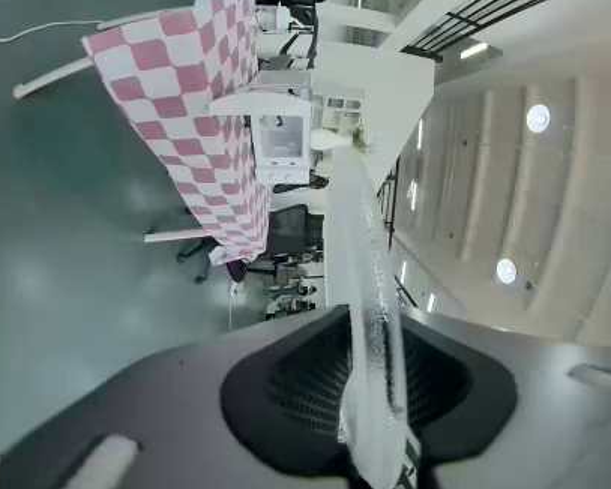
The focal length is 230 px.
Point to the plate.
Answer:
(368, 300)

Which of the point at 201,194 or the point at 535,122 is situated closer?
the point at 201,194

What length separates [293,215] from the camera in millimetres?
2266

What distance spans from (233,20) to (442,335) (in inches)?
32.35

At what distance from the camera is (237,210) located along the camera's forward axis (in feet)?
3.137

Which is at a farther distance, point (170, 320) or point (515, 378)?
point (170, 320)

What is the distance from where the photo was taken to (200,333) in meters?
2.324

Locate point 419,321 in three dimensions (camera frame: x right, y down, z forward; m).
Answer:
(0.047, 0.035, 0.089)

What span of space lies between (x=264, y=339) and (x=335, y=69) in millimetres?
3830

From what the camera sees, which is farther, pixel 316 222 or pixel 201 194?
pixel 316 222

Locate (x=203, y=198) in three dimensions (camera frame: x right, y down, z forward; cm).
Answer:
(-39.8, -16.4, 86.9)

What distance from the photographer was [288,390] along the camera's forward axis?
0.265 feet

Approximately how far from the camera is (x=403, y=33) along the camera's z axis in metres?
2.193

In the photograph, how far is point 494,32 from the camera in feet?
5.246

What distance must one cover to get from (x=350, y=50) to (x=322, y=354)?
407.8 cm

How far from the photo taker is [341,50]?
8.950ft

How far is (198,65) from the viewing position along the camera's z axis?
0.393m

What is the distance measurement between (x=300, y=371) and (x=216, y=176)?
769 millimetres
